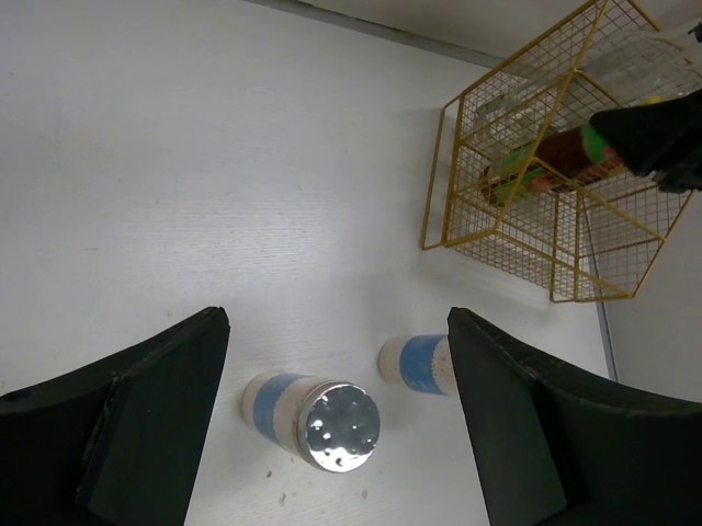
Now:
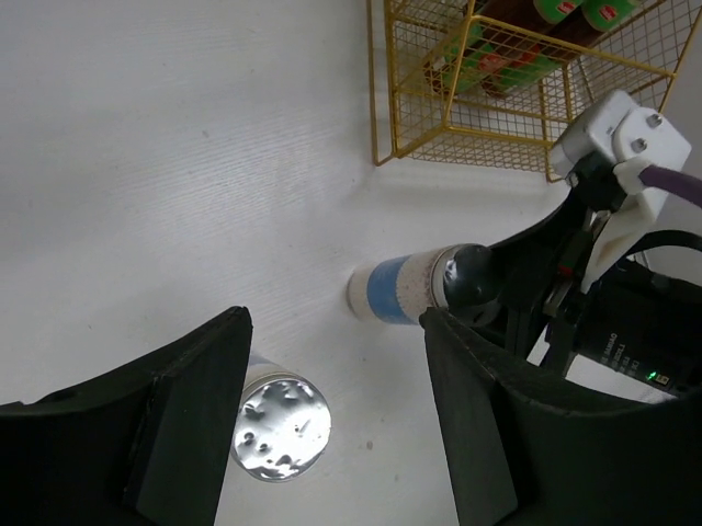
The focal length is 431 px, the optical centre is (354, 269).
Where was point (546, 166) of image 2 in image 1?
[552, 285]
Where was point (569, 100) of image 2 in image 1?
[578, 239]
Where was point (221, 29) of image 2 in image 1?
[332, 115]
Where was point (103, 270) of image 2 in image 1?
[194, 270]
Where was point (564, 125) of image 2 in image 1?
[571, 258]
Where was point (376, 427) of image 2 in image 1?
[375, 478]
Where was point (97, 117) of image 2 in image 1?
[226, 152]
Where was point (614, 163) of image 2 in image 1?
moved
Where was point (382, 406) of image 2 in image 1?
[384, 459]
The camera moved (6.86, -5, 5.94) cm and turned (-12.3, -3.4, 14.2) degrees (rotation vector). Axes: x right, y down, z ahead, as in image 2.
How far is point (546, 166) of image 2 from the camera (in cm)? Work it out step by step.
Same point in image 1: (552, 285)
Lens distortion: small
Corrected for the turn = (552, 285) rotated by (12.3, 3.4, -14.2) degrees = (576, 136)
Shift in x = 576 − 546 = 30 px
Pixels from centre = 576 − 354 = 222 px
Depth = (focal length × move right − pixels from centre × move ahead) / shift = (431 × 6.86 − 222 × 5.94) / 30 = (2956.66 − 1318.68) / 30 = 1637.98 / 30 = 54.6 cm
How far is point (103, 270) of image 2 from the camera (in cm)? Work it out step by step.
Same point in image 1: (194, 270)
Lens distortion: small
Corrected for the turn = (194, 270) rotated by (12.3, 3.4, -14.2) degrees = (214, 214)
Shift in x = 214 − 103 = 111 px
Pixels from centre = 214 − 354 = -140 px
Depth = (focal length × move right − pixels from centre × move ahead) / shift = (431 × 6.86 − (-140) × 5.94) / 111 = (2956.66 − (-831.6)) / 111 = 3788.26 / 111 = 34.1 cm
